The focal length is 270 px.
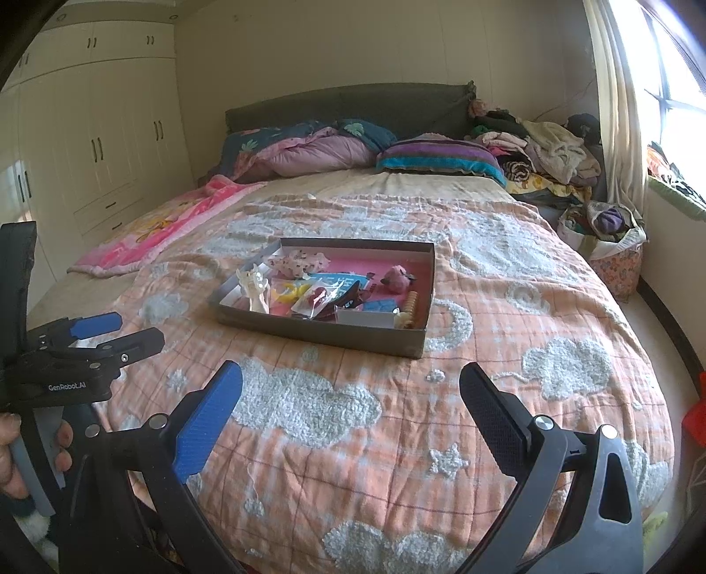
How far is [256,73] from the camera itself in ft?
5.953

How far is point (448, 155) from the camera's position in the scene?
1107mm

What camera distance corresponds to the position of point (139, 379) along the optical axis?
28.0cm

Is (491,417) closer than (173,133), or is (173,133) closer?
(491,417)

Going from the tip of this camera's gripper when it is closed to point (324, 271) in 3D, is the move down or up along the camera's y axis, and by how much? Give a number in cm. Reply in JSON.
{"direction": "up", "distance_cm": 6.8}

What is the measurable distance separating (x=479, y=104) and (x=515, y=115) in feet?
1.251

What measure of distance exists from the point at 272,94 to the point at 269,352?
2536 millimetres

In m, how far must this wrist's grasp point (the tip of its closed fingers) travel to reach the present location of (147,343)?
0.136

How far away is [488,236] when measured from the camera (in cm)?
55.4

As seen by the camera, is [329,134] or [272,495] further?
[329,134]

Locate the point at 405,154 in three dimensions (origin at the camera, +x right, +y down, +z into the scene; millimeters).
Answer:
(259, -646, 1169)

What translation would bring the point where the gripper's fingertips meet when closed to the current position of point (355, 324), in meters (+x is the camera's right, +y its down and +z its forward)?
(0.004, 0.003, 0.175)

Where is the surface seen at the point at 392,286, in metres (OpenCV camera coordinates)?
(0.058, -0.005, 0.380)

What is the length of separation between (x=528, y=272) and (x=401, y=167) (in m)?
0.954

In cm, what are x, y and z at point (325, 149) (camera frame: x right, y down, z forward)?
(-13.9, -75.2, 132.0)

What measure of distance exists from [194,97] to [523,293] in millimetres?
3233

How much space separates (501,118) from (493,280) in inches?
71.33

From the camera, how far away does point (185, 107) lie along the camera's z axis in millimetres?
2024

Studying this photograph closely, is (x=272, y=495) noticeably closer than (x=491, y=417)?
No

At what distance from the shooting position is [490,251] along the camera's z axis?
1.598ft

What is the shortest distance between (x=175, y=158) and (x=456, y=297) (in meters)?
3.084

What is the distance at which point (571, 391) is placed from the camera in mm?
215

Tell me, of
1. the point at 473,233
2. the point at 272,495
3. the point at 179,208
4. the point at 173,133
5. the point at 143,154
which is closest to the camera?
the point at 272,495

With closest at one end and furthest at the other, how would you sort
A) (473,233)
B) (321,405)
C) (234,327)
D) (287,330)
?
(321,405)
(287,330)
(234,327)
(473,233)

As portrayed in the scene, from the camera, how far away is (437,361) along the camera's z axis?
282 millimetres

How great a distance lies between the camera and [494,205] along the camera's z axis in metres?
0.694

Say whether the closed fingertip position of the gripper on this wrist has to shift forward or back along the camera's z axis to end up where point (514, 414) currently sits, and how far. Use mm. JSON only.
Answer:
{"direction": "back", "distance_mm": 59}
